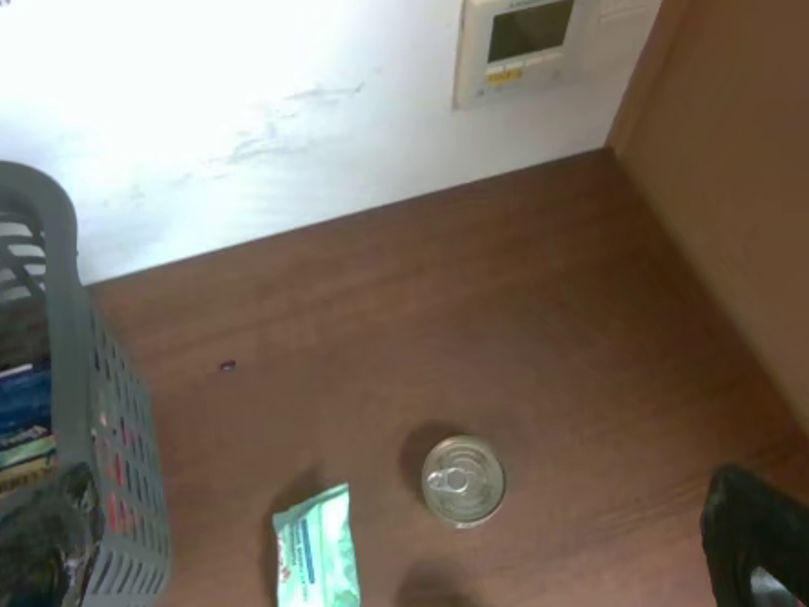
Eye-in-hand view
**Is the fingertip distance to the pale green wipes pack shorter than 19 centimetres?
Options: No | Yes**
No

